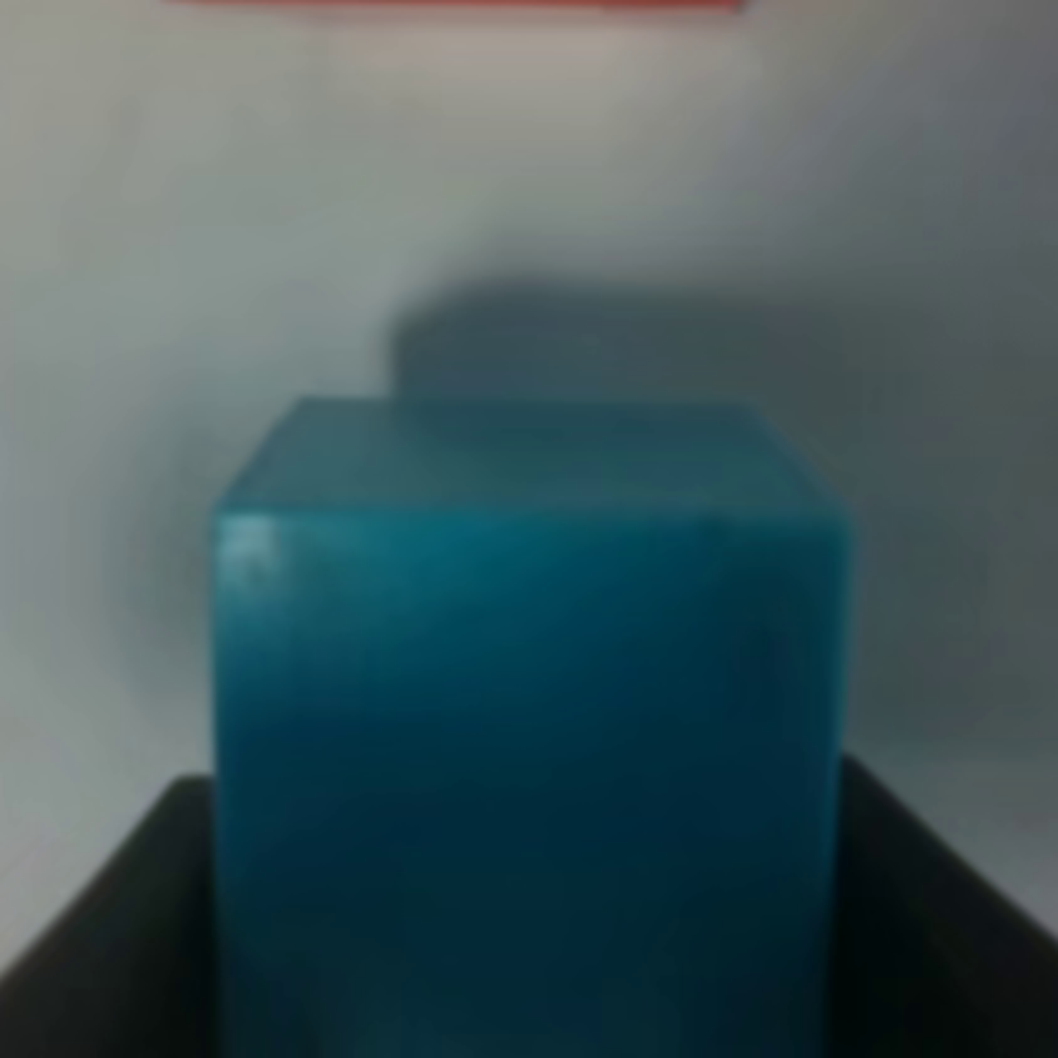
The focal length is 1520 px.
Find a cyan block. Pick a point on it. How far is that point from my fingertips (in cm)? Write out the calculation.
Where the fingertips would meet: at (478, 838), depth ≈ 12.0 cm
Cyan block: at (527, 680), depth ≈ 10.3 cm
Ahead = object depth - fingertip depth = 10.3 - 12.0 = -1.7 cm
Right of the fingertips ≈ 0.3 cm
Down from the fingertips ≈ -1.5 cm
Distance = √(ahead² + right² + down²) = √((-1.7)² + 0.3² + (-1.5)²) = 2.3 cm
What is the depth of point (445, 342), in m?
0.14
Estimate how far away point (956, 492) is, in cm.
14.3
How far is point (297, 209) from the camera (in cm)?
14.2
